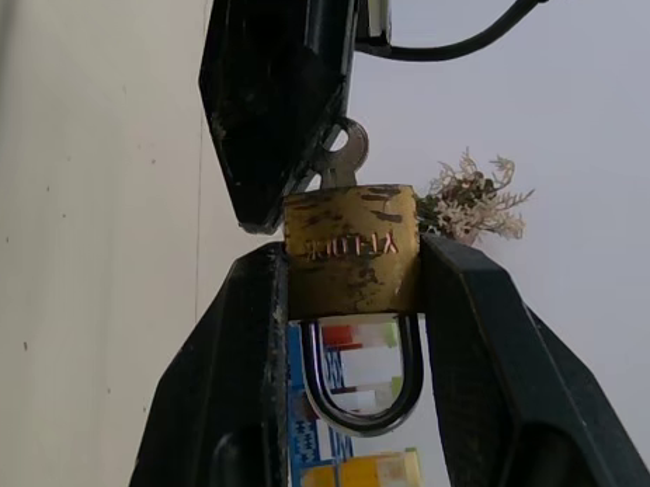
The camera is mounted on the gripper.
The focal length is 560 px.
[request] Is the surface at <511, 404> nearer to the point the photo was taken from than the brass padlock near <351, 250>? (yes/no)
[reply] Yes
[request] What's the camera depth reading for the surface at <186, 249>?
[reply] 36.5 cm
[request] Tell me the distance from the camera to the surface at <150, 256>.
[reply] 30.6 cm
[request] Give the depth of the surface at <174, 254> relative to the camera.
[reply] 34.4 cm
[request] Measure the straight-line distance from the brass padlock near <351, 250> to the surface at <186, 249>.
[reply] 28.6 cm
[request] From the camera, how far is the surface at <316, 301>?
[reply] 9.6 cm
[request] What depth does the camera see the surface at <28, 86> at?
[reply] 21.5 cm
[request] Tell me the distance from the camera to the surface at <41, 195>.
[reply] 21.4 cm
